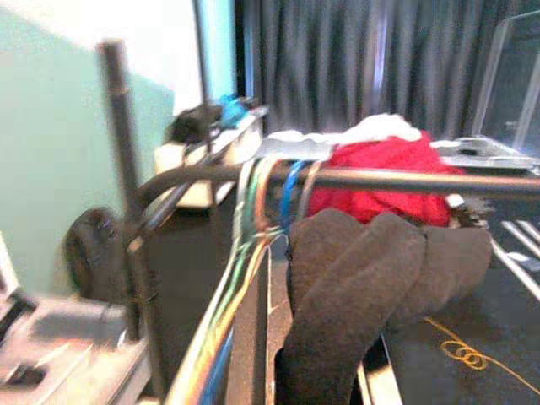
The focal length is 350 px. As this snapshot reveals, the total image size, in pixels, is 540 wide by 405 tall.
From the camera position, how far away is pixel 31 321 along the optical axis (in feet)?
2.932

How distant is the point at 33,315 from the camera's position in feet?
2.981

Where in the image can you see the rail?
(379, 178)

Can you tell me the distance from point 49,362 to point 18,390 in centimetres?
7.0

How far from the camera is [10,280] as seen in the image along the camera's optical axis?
1.030 m

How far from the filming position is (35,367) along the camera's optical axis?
2.535ft

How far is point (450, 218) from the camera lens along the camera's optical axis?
4.063ft

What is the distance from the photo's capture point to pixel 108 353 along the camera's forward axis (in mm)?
809

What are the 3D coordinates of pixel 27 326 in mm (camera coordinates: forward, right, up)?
(875, -628, -324)

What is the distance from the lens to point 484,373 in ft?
3.503

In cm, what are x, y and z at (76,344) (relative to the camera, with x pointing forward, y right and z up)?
(82.8, -47.6, -35.0)

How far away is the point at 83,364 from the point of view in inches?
30.87

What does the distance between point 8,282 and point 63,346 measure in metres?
0.363

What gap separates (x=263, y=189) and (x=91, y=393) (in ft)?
2.476
